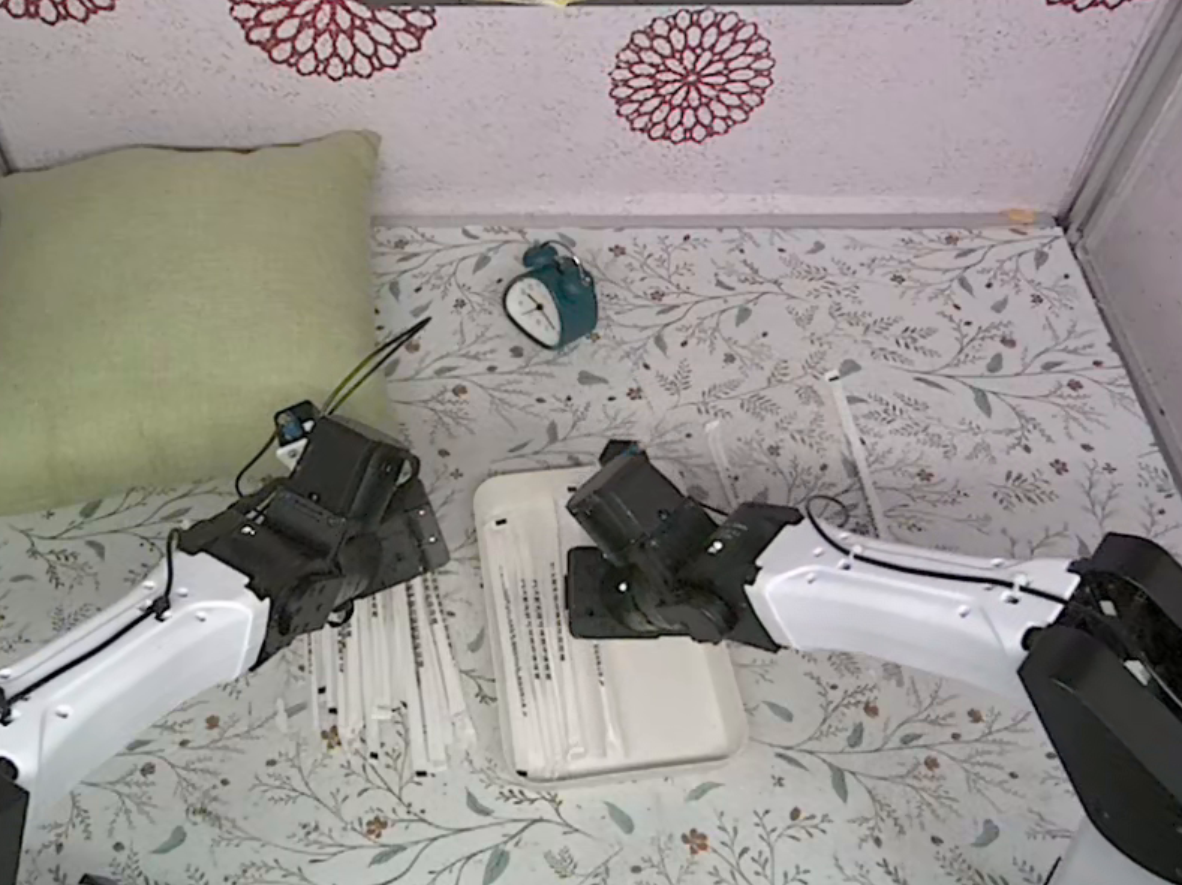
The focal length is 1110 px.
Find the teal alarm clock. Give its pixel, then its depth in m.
(553, 295), 1.081 m
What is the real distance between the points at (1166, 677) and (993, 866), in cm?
39.0
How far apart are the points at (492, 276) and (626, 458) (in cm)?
50.6
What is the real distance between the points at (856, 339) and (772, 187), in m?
0.22
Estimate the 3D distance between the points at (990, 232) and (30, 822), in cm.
111.3
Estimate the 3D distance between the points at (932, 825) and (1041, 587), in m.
0.42
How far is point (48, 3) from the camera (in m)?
1.07
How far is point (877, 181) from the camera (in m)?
1.26
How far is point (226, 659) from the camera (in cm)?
58.6
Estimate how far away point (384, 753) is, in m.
0.87
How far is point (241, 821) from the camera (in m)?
0.84
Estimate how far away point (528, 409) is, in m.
1.08
